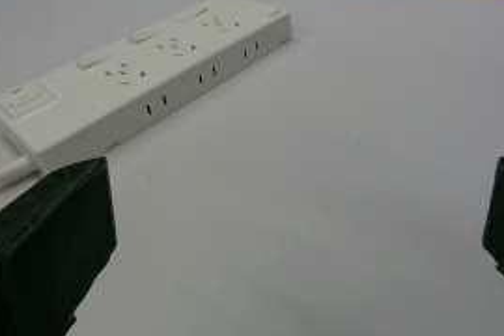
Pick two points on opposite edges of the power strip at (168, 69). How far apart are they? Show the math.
Physical size ≈ 21.1 cm
Opposite edges: (14, 142), (288, 14)
Apparent size = √((288 - 14)² + (142 - 14)²) = 302 px
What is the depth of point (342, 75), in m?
0.284
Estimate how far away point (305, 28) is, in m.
0.350
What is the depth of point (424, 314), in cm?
15.0
